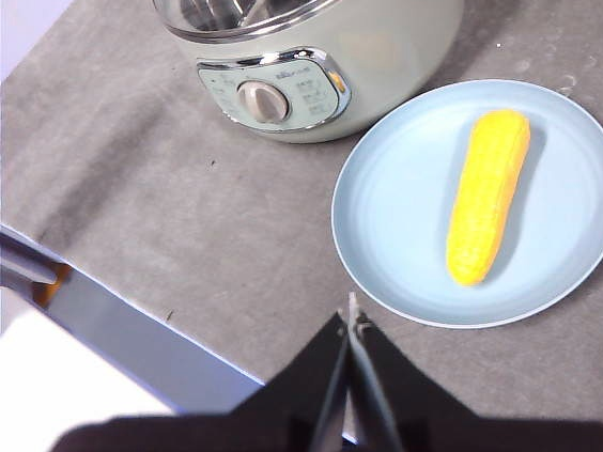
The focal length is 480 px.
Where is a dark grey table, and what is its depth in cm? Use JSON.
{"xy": [161, 188], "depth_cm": 49.5}
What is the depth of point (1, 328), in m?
0.48
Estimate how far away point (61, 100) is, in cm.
64.8
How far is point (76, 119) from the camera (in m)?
0.61
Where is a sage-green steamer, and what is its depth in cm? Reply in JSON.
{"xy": [396, 39], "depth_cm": 35.1}
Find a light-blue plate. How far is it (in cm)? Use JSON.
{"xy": [385, 203], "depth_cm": 38.4}
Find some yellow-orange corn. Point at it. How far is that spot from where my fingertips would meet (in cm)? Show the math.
Where the fingertips would meet: pixel (350, 322), depth ≈ 13.4 cm
Yellow-orange corn: pixel (489, 193), depth ≈ 31.6 cm
Ahead = object depth - fingertip depth = 31.6 - 13.4 = 18.2 cm
Right of the fingertips ≈ 9.1 cm
Down from the fingertips ≈ -4.9 cm
Distance = sqrt(ahead^2 + right^2 + down^2) = sqrt(18.2^2 + 9.1^2 + (-4.9)^2) = 20.9 cm
